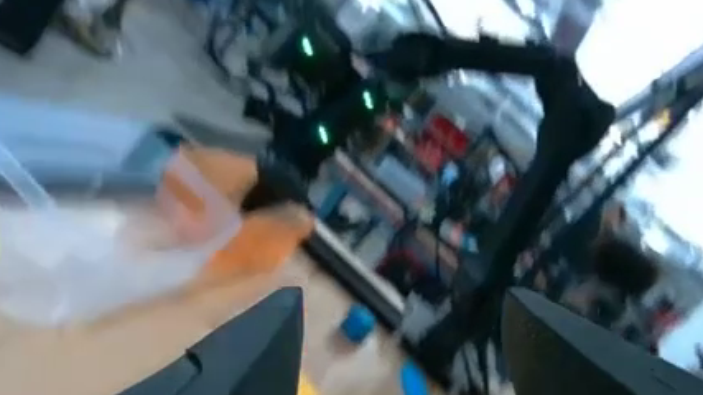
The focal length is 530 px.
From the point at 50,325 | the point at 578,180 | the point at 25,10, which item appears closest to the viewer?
the point at 50,325

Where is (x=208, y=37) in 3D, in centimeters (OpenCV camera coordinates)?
(-128.4, -143.9, 488.8)

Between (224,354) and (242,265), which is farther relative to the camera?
(242,265)

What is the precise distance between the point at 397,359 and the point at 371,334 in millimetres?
64

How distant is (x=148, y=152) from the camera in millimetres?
527

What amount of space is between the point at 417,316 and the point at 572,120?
358 millimetres

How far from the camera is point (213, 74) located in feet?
16.316

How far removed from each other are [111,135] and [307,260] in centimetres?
35.8

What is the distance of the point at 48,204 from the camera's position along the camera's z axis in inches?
11.88

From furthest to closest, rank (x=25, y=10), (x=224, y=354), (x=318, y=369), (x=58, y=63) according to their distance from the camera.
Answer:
(x=58, y=63) > (x=25, y=10) > (x=318, y=369) > (x=224, y=354)

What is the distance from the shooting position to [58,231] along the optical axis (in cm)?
33.0

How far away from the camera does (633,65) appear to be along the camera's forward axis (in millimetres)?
3372

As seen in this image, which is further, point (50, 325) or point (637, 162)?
point (637, 162)

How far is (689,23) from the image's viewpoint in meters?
3.230

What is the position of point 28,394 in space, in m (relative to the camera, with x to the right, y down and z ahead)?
(-0.176, 0.107, 0.287)

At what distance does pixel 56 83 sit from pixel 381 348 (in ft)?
9.652

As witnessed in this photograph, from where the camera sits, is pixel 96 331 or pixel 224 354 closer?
pixel 224 354

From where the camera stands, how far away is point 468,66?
1.896ft

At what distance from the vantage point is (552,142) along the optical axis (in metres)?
0.630

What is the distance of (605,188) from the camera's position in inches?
25.50

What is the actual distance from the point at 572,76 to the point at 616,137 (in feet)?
0.316

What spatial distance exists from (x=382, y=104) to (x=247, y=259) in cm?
22.8

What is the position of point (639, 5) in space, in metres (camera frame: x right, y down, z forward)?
(1.795, -1.193, 3.311)
